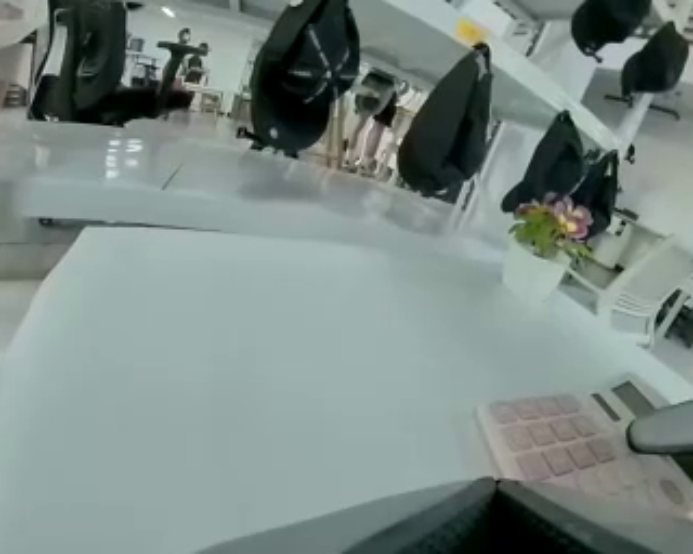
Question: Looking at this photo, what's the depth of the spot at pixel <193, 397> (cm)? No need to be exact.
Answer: Looks like 18 cm.

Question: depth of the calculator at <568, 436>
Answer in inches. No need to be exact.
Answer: 6 in or so.

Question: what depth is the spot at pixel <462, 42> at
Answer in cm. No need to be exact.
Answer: Somewhere near 49 cm.

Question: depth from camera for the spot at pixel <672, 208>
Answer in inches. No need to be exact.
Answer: 102 in.

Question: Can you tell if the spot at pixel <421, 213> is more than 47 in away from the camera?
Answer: No.

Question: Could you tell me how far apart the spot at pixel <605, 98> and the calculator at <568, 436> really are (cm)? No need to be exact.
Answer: About 540 cm apart.

